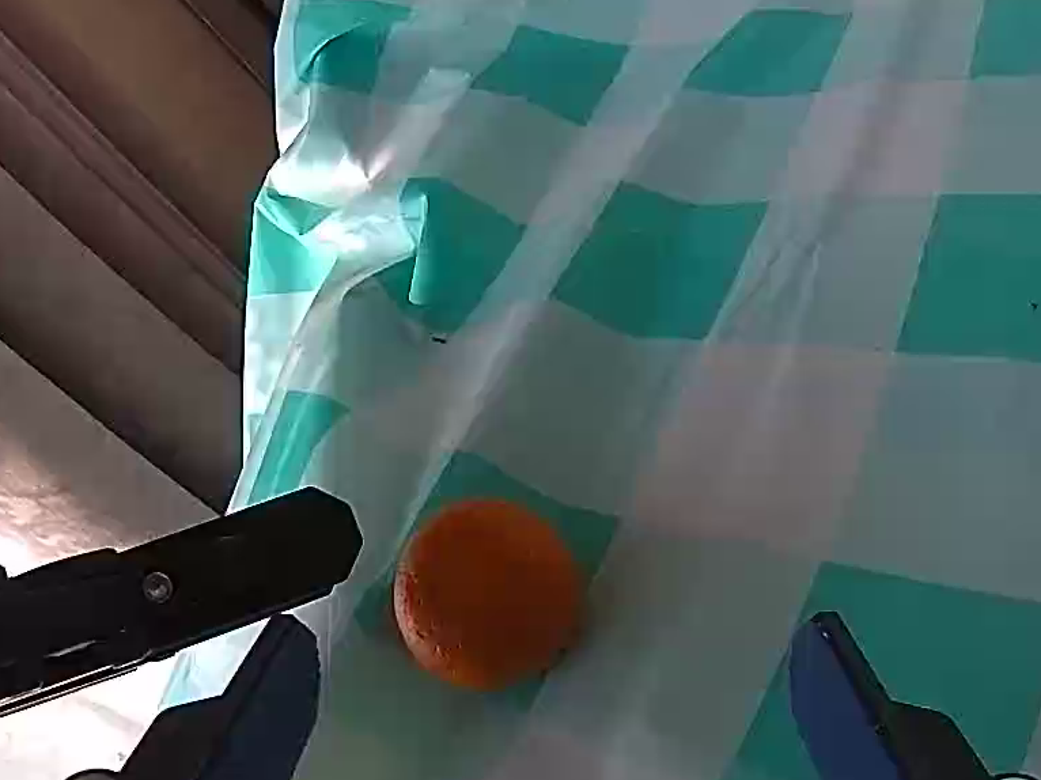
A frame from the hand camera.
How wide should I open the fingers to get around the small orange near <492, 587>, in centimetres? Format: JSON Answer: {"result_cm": 4.3}
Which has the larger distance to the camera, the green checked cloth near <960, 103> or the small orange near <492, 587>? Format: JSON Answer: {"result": "green checked cloth"}
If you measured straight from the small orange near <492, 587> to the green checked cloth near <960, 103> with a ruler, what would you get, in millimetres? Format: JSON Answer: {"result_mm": 203}
